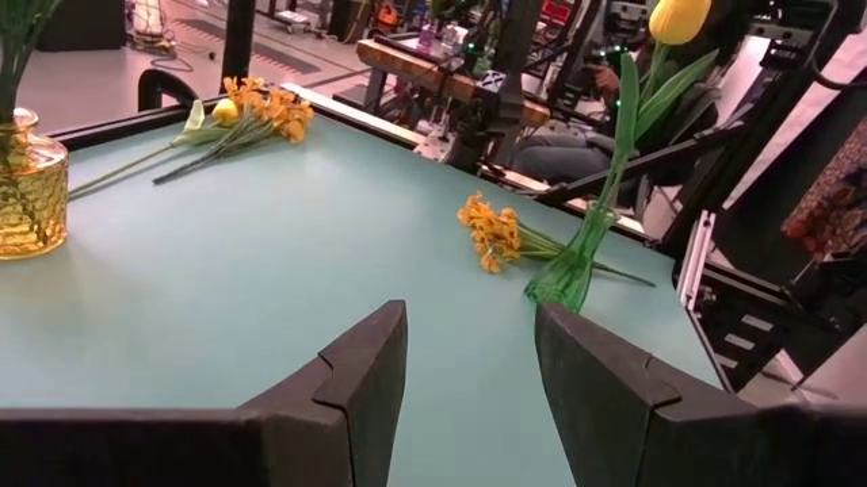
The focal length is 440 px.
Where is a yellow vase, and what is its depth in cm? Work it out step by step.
Location: (34, 156)
Endpoints: (34, 114), (34, 256)
Span in pixels = 256 - 114 = 142 px
Actual span ≈ 10.6 cm
Distance = focal length · actual span / span in pixels = 440 · 10.6 / 142 = 32.8 cm
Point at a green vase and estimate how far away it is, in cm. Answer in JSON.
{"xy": [558, 284], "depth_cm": 48.4}
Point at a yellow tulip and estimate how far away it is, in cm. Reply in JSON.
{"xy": [669, 29], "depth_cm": 32.1}
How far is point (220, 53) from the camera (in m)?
3.96
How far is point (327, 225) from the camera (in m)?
0.50
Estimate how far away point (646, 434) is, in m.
0.06
